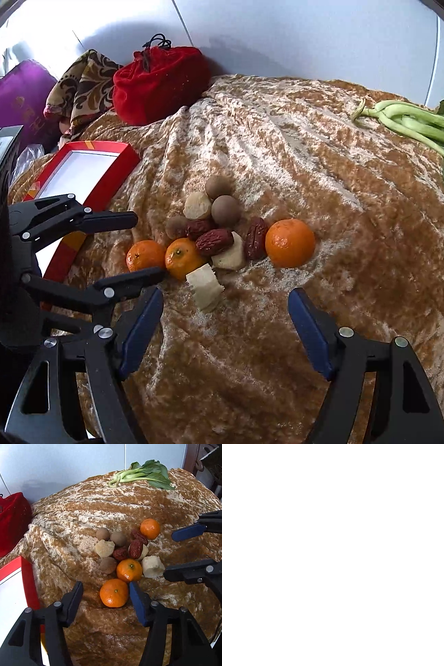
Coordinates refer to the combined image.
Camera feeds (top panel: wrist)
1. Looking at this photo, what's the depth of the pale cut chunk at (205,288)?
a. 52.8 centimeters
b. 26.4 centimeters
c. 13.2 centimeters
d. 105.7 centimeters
c
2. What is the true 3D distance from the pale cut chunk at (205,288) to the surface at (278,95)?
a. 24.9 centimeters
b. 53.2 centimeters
a
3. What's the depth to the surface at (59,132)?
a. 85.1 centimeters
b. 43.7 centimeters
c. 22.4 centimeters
b
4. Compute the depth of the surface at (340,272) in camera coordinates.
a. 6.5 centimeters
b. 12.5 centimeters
b
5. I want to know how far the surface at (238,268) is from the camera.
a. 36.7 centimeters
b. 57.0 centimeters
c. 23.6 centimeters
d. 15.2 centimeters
d
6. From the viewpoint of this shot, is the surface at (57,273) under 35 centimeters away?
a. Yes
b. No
a
